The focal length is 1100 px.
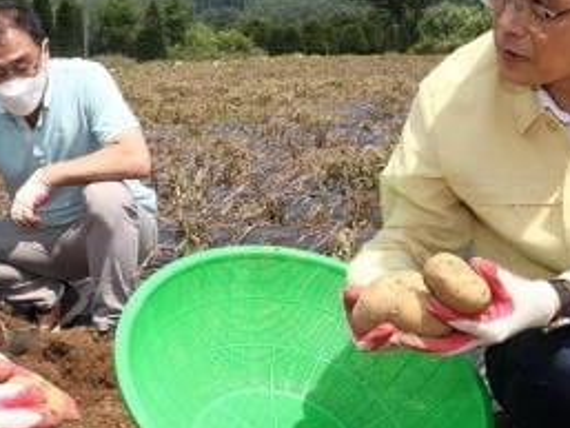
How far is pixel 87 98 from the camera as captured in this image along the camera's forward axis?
351cm

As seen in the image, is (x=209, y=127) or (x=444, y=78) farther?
(x=209, y=127)

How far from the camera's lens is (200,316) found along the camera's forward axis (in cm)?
257

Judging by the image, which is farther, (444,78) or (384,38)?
(384,38)

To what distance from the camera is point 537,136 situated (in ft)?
7.04

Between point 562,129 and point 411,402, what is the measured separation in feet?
2.58

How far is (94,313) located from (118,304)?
0.09m

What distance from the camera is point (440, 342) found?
6.26ft

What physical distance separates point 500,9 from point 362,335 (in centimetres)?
66

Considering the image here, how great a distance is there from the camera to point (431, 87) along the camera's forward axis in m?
2.28

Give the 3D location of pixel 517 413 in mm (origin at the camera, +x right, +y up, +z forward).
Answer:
(452, -388, 2099)

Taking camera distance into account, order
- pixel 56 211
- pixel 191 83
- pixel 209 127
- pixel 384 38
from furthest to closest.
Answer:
pixel 384 38, pixel 191 83, pixel 209 127, pixel 56 211

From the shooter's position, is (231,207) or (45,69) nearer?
(45,69)

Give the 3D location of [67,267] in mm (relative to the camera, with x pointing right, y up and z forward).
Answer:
(-704, -174, 3678)

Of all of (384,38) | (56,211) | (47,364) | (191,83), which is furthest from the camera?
(384,38)

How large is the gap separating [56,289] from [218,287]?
4.45 ft

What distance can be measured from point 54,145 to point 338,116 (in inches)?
280

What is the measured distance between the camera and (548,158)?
2.13 m

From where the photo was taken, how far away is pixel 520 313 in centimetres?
186

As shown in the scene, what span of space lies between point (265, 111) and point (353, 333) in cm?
918

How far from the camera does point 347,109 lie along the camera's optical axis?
37.4 ft

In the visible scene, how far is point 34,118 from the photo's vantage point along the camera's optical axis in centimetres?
352

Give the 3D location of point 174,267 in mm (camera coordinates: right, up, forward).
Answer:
(-237, -115, 2414)
